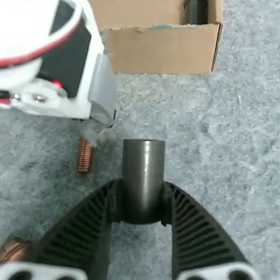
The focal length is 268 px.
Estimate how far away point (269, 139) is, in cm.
19.1
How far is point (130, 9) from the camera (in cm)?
25.9
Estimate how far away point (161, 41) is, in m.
0.191
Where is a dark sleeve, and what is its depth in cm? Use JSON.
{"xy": [143, 167], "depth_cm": 10.6}
